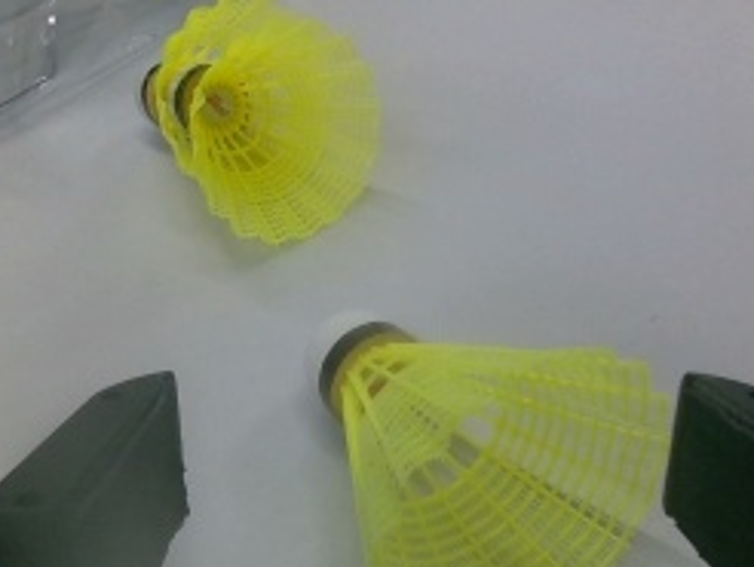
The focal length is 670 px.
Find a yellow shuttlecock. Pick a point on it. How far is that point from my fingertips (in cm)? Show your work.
Where the fingertips would meet: at (416, 405), depth ≈ 11.2 cm
Yellow shuttlecock: at (258, 87), depth ≈ 23.0 cm
Forward = object depth - fingertip depth = 23.0 - 11.2 = 11.8 cm
Right of the fingertips ≈ -4.5 cm
Down from the fingertips ≈ -10.3 cm
Straight-line distance = √(forward² + right² + down²) = √(11.8² + (-4.5)² + (-10.3)²) = 16.3 cm
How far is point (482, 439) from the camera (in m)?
0.159
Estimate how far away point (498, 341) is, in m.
0.182
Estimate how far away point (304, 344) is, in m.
0.190
